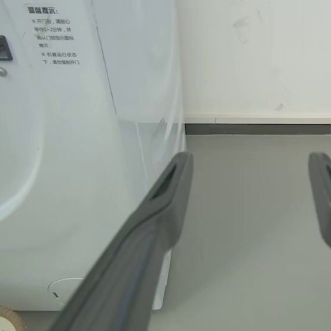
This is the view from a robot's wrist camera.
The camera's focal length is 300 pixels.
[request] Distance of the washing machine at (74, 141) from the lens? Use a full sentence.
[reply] The photo places the washing machine at (74, 141) at a depth of 32.7 centimeters.
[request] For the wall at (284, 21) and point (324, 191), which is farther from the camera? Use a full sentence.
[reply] Between the wall at (284, 21) and point (324, 191), the object deeper in the scene is the wall at (284, 21).
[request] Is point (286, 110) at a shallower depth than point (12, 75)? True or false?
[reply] false
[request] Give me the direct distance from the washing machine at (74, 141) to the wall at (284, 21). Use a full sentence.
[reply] Taking depth into account, the washing machine at (74, 141) and the wall at (284, 21) are 67.3 centimeters apart.
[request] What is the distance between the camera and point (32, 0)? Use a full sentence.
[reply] From where the picture was taken, point (32, 0) is about 24.5 centimeters away.
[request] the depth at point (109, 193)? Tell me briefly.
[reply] Point (109, 193) sits 37.2 centimeters from the camera.
